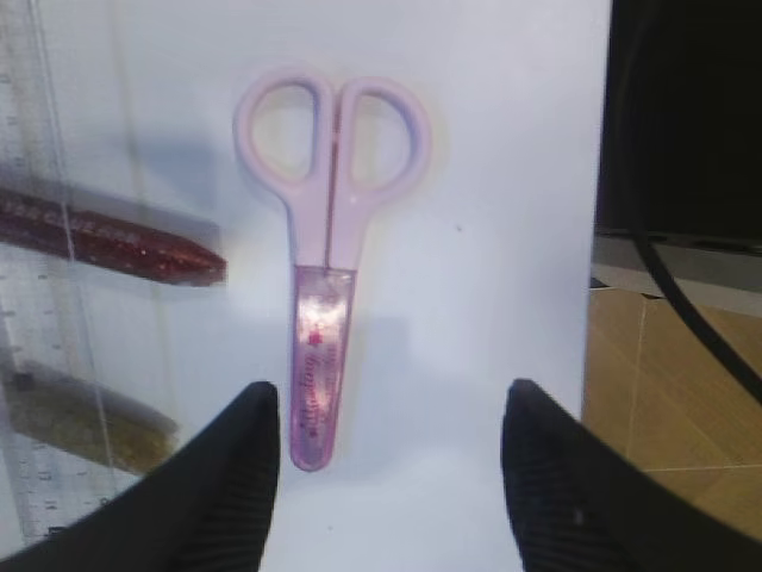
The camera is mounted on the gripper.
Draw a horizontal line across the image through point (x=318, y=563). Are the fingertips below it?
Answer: no
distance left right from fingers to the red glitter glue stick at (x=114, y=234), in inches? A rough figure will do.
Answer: 3 in to the left
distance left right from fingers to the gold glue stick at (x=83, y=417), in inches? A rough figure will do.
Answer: 4 in to the left
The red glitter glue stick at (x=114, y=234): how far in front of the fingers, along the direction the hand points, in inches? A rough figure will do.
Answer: roughly 2 in
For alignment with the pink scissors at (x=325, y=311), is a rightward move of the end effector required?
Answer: no
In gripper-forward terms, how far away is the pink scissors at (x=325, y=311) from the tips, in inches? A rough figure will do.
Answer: roughly 2 in
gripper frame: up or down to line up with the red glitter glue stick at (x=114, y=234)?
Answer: up
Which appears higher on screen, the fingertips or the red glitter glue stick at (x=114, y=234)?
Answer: the red glitter glue stick at (x=114, y=234)
